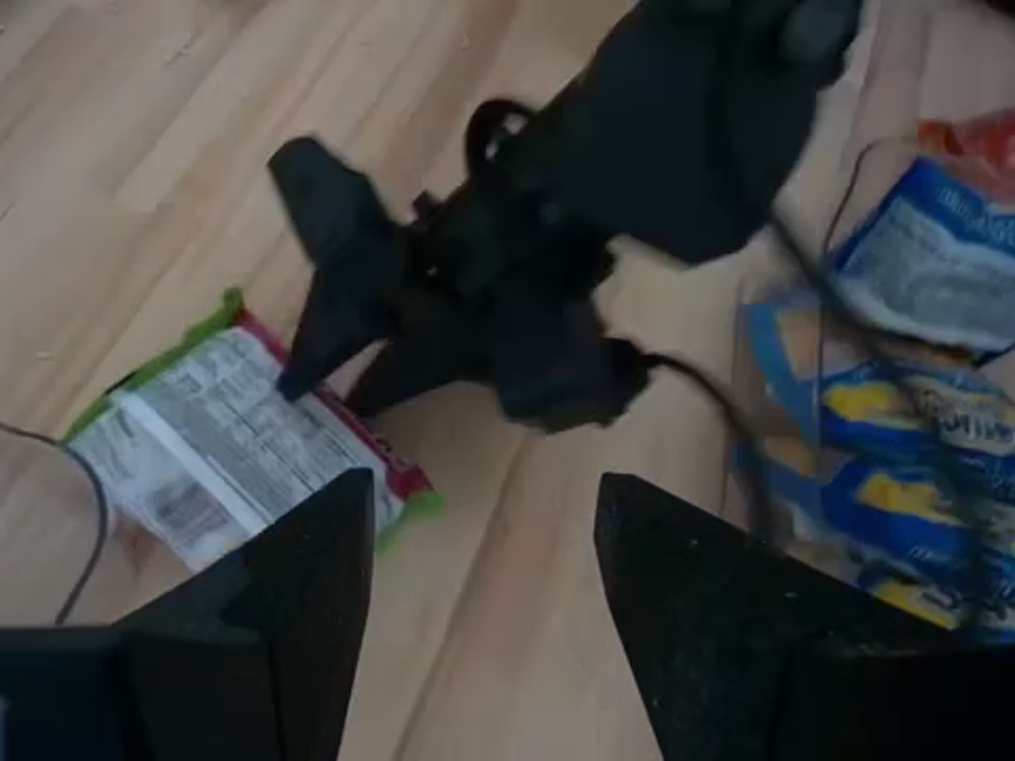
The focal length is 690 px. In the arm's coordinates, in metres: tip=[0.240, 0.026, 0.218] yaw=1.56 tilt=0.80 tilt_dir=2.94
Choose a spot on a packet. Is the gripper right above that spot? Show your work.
Packet: at (208, 453)
Spot straight below the gripper: (363, 634)
Error right in the picture ≈ -0.071 m
Error up in the picture ≈ 0.064 m
Picture right, in the arm's axes = (cos(yaw), sin(yaw)) = (cos(1.56), sin(1.56)) = (0.011, 1.000)
Picture up, in the arm's axes = (-sin(yaw), cos(yaw)) = (-1.000, 0.011)
Move = error right × picture right + error up × picture up = -0.071 × (0.011, 1.000) + 0.064 × (-1.000, 0.011) = (-0.065, -0.070) m
Goal = tip + move = (0.240, 0.026) + (-0.065, -0.070) = (0.175, -0.044) m
Length of the move = √((-0.065)² + (-0.070)²) = 0.096 m
Lined up (within 0.02 m)? 0.096 ≥ 0.02, so no
